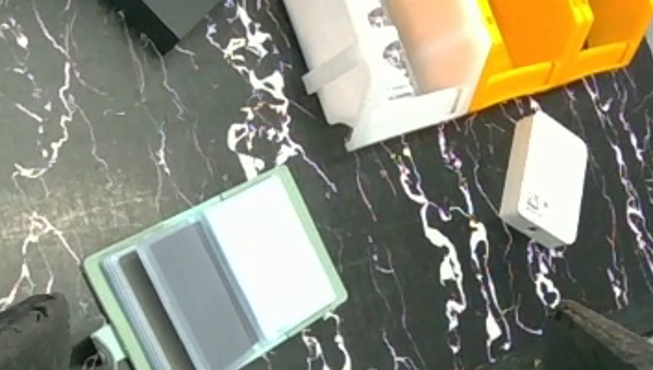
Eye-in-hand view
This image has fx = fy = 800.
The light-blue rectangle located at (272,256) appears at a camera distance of 0.527 m.
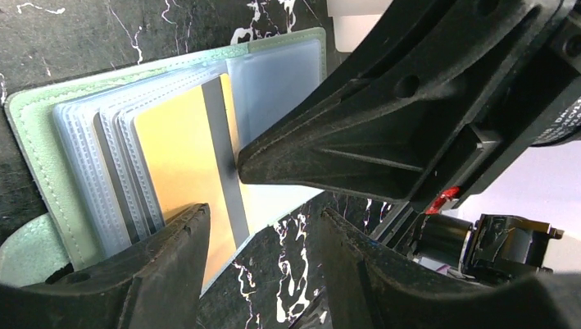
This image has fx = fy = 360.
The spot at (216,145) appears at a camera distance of 0.153 m.
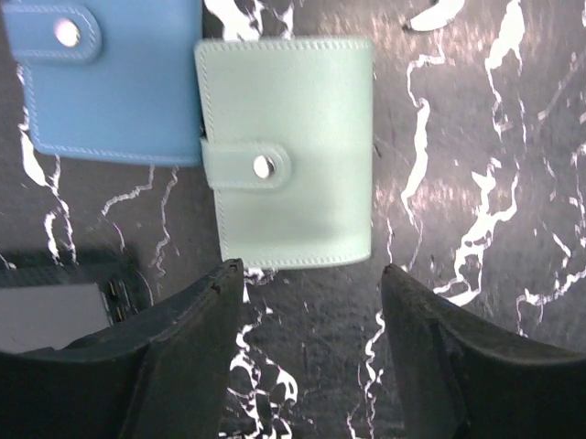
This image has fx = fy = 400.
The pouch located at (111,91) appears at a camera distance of 0.172 m.
